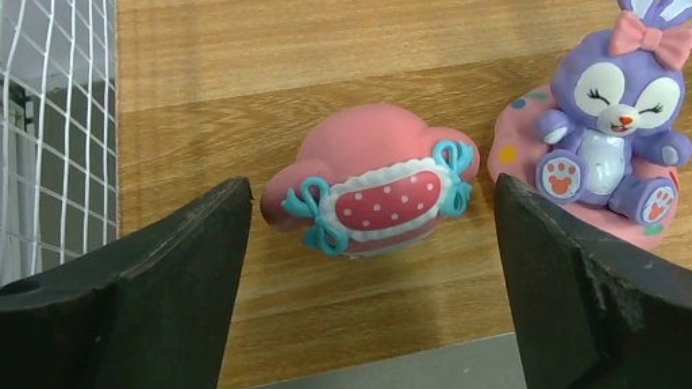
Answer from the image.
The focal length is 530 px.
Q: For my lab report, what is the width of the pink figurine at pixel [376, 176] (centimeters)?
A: 4.4 centimeters
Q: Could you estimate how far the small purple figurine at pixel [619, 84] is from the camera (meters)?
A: 0.146 meters
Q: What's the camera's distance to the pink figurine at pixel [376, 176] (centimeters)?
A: 12.6 centimeters
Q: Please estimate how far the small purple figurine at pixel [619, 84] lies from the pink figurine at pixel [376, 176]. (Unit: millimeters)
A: 75 millimeters
